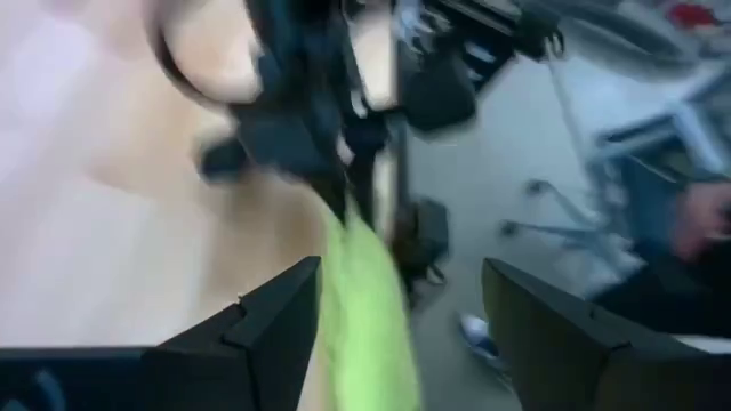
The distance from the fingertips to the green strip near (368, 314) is 160mm.
